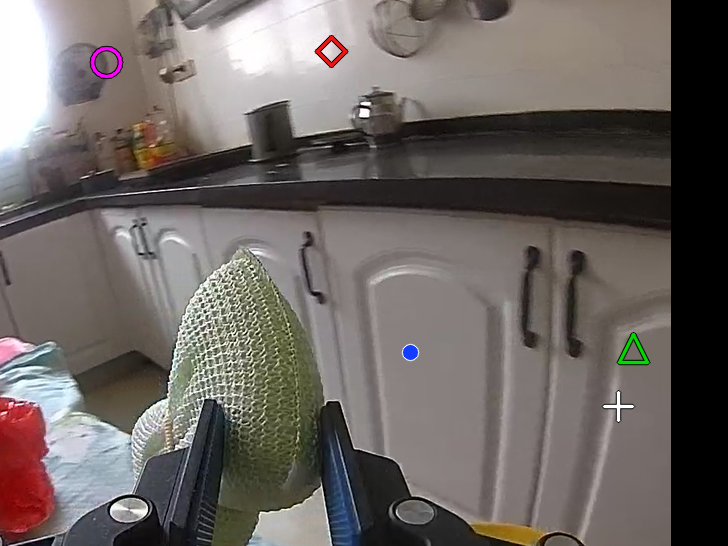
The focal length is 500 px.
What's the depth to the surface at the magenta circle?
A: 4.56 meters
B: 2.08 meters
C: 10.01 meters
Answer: B
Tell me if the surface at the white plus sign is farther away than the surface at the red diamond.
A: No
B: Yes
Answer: A
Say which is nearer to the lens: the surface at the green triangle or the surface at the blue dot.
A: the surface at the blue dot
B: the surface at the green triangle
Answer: B
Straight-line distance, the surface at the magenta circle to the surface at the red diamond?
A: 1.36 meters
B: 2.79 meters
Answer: A
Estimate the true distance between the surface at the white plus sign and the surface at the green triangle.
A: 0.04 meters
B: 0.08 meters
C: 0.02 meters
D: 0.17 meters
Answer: B
